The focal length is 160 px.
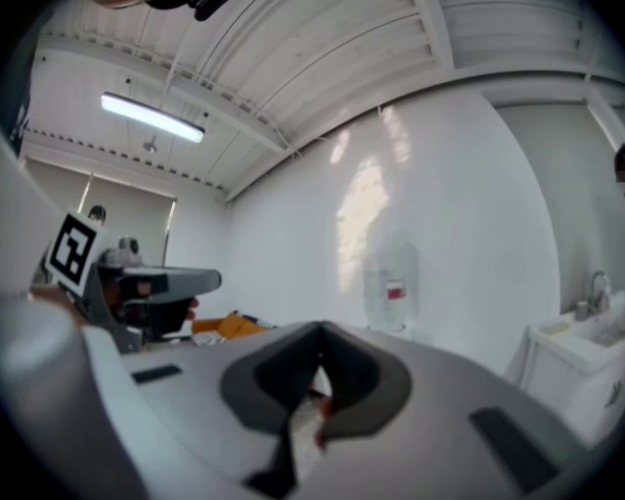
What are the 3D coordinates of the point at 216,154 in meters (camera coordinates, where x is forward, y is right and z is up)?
(1.982, -1.461, 1.431)

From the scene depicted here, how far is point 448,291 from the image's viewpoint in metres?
0.735

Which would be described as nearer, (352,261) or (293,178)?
(352,261)

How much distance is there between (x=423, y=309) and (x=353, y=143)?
1528 mm

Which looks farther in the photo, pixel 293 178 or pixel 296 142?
pixel 293 178

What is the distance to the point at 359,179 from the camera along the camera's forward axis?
49.09 inches

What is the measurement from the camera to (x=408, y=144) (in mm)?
982

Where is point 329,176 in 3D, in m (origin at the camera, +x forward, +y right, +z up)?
(1.466, 0.167, 0.723)

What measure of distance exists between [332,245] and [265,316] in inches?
47.74

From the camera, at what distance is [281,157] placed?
74.45 inches

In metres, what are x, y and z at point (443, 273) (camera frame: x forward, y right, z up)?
(0.772, 0.772, -0.141)

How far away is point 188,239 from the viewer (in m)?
2.421

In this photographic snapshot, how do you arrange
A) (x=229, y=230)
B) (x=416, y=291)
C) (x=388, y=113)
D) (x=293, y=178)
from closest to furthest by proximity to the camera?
(x=416, y=291) → (x=388, y=113) → (x=293, y=178) → (x=229, y=230)

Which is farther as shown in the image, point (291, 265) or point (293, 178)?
point (293, 178)

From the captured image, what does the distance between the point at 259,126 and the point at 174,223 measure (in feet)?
7.199

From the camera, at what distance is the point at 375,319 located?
2.525 ft

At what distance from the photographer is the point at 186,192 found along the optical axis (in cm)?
246.8

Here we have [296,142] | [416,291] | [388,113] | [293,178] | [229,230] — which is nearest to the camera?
[416,291]

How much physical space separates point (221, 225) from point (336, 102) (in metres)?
2.835

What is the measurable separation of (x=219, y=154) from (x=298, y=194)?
151.0 cm

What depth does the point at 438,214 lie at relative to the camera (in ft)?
2.699

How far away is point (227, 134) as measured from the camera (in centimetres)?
165.3

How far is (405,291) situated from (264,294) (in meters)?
1.583
